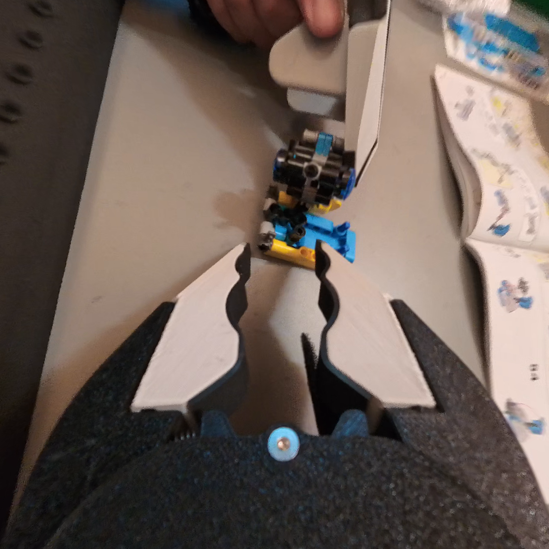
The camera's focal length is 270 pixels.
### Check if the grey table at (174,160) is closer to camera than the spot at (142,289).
No

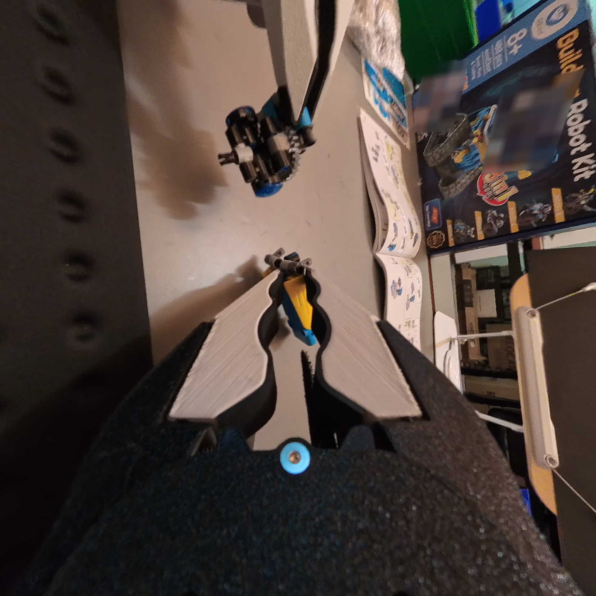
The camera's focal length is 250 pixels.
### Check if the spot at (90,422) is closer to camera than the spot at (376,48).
Yes

